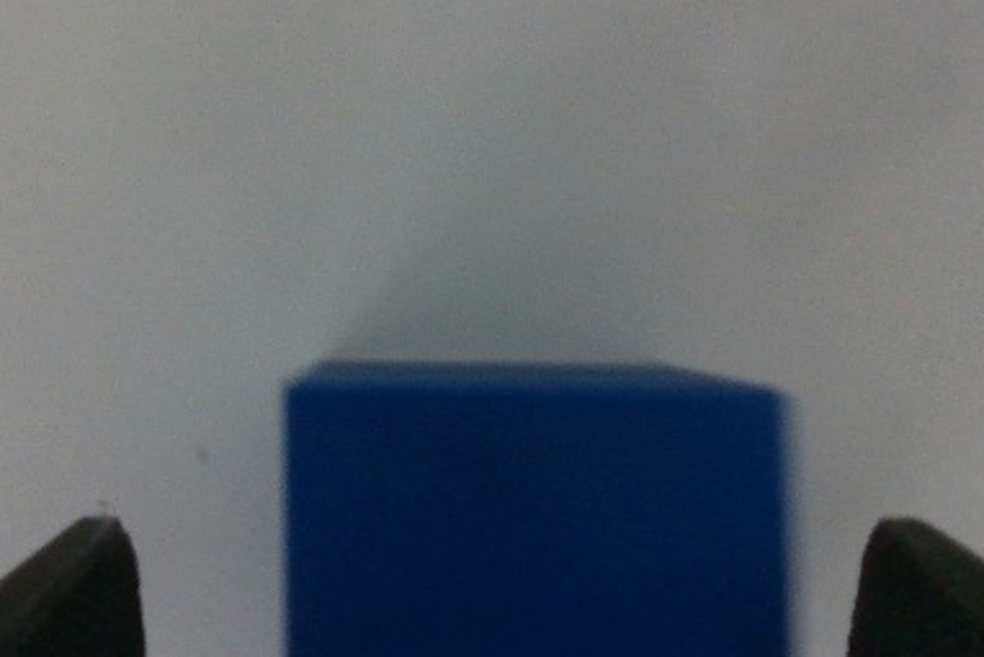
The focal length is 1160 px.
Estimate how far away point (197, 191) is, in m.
0.170
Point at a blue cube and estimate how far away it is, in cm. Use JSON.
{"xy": [539, 568], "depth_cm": 12.0}
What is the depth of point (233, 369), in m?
0.170
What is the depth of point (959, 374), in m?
0.172
